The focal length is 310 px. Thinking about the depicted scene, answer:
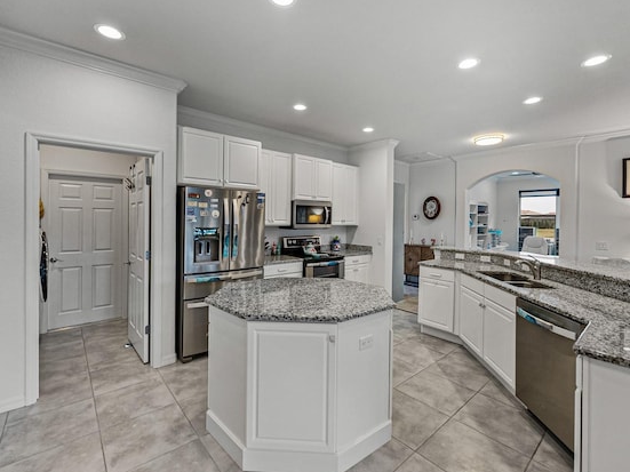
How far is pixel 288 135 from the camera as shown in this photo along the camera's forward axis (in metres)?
4.91

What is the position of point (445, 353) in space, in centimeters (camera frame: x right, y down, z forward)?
(147, 132, 344)

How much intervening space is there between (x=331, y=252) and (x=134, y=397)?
330cm

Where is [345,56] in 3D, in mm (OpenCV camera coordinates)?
(258, -1490, 2532)

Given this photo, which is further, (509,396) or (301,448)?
(509,396)

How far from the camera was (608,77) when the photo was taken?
281cm

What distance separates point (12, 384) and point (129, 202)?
2.03 meters

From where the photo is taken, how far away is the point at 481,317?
9.95 feet

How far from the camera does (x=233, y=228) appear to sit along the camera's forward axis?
3.44 metres

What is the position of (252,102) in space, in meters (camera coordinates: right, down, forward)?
(-0.73, -1.56, 3.58)

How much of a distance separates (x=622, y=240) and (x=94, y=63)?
690cm

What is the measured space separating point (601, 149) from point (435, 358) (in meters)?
4.33

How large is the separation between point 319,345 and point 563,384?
1.58m

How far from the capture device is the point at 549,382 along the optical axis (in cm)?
204

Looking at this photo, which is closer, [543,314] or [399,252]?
[543,314]

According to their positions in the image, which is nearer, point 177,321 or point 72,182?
point 177,321

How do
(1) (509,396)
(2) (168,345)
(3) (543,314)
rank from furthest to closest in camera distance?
(2) (168,345), (1) (509,396), (3) (543,314)

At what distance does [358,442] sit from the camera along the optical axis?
1.85 meters

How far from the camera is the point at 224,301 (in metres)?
1.93

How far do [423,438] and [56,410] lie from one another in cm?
268

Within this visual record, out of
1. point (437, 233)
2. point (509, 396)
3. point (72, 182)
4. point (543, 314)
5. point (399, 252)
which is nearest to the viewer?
point (543, 314)

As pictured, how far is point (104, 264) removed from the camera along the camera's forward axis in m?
4.37

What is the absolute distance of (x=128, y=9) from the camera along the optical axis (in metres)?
2.02
